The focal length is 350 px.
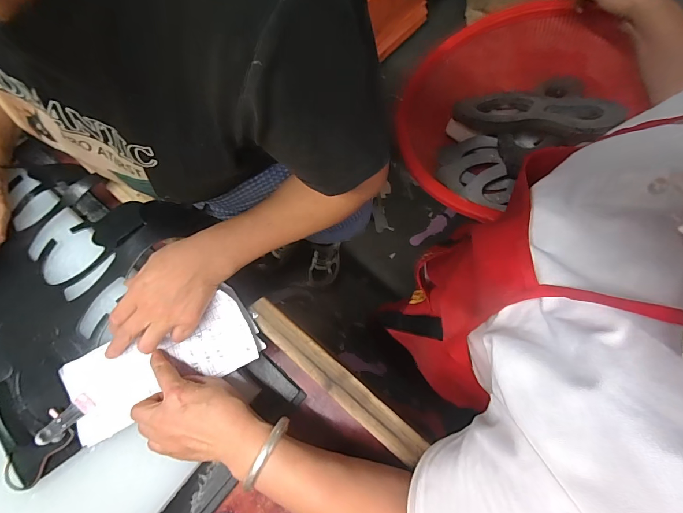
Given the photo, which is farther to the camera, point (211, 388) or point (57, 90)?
point (211, 388)

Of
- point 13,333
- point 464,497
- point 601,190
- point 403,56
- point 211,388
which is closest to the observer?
point 464,497

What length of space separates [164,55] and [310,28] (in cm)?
8.9

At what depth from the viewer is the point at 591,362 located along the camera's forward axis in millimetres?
172

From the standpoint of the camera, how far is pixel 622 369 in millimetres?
164

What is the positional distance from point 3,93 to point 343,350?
3.620 ft

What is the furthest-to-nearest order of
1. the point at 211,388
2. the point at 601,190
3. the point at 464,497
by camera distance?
the point at 211,388 > the point at 601,190 > the point at 464,497

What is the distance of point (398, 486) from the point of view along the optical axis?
0.32 meters

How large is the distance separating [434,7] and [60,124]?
1.80 meters

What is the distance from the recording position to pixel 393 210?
53.34 inches

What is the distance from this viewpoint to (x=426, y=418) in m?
1.01

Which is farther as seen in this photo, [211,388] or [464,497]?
[211,388]

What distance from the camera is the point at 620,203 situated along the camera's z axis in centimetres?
23.4

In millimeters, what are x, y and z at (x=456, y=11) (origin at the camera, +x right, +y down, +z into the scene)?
(547, -1160, 1647)

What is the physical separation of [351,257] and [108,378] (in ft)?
3.21

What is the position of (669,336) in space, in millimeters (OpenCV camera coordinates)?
(158, 39, 167)

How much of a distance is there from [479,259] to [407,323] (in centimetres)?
29.7

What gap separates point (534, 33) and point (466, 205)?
34.5 cm

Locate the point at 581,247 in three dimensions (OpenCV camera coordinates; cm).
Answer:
(16.3, -0.6, 23.6)

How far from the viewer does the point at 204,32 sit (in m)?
0.18

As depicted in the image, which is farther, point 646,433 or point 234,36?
point 234,36

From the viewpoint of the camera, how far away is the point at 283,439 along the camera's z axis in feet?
1.07

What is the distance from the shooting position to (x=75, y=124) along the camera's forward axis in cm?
29.2
